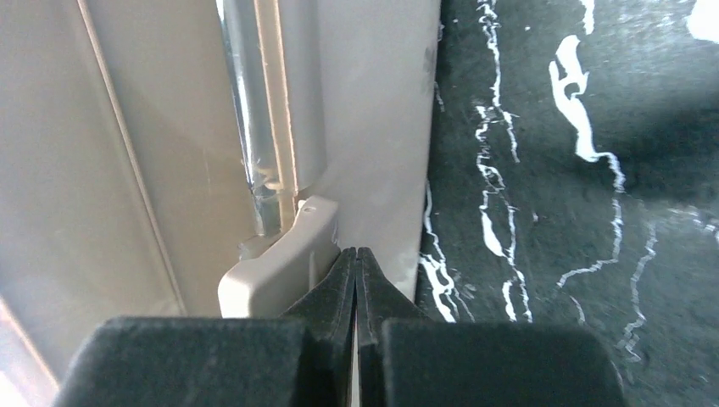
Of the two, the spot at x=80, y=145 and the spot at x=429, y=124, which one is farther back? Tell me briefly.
The spot at x=429, y=124 is deeper.
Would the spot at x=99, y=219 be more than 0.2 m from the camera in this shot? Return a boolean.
False
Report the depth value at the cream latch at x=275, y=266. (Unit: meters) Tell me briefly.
It's 0.106 m away.
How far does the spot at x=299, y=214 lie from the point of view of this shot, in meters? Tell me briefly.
About 0.122 m from the camera.
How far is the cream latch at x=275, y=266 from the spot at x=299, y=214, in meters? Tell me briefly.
Straight line: 0.022 m.
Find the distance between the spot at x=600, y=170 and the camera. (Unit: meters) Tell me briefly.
Roughly 0.156 m from the viewpoint.
